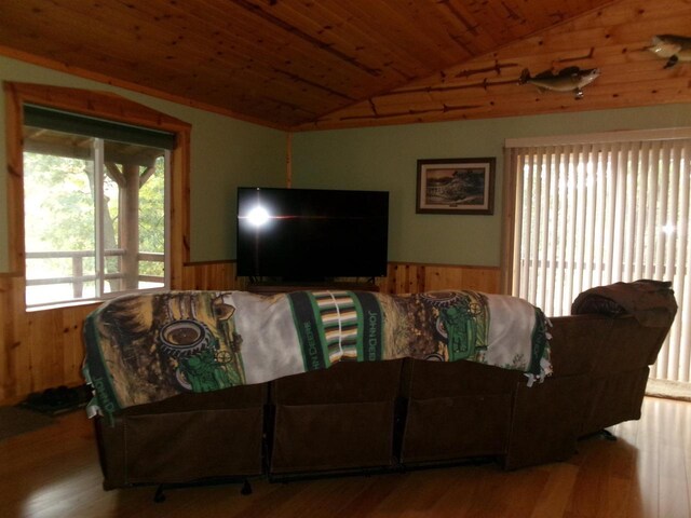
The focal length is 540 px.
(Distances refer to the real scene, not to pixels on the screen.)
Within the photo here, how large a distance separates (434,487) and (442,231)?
10.7ft

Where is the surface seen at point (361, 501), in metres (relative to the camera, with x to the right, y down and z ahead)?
(0.07, 1.10, 2.46)

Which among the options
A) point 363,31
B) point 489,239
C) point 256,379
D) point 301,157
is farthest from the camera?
point 301,157

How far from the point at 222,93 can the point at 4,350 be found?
2722mm

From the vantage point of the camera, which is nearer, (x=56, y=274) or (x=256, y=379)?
(x=256, y=379)

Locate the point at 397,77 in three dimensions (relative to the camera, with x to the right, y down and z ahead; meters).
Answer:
(0.51, -1.77, 5.26)

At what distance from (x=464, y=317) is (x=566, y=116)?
10.5 feet

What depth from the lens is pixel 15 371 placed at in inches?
142

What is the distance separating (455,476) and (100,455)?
1669 mm

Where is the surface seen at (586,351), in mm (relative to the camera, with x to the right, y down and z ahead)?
(1239, 474, 2773)

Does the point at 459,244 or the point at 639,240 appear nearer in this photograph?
the point at 639,240

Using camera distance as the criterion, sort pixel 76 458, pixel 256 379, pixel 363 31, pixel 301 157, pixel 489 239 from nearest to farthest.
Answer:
pixel 256 379 → pixel 76 458 → pixel 363 31 → pixel 489 239 → pixel 301 157

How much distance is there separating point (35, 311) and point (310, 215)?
2521 millimetres

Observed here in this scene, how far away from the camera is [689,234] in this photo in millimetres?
4371

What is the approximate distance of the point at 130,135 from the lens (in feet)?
14.2

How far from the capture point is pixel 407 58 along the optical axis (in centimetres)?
486

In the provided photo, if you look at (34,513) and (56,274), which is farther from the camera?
(56,274)

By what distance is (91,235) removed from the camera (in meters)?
5.00

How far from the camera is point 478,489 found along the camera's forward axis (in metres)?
2.58

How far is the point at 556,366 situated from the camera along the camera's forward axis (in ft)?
8.82

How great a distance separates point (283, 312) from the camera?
2.27 m

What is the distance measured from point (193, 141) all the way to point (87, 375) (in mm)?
3227

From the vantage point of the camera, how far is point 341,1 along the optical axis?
368 cm
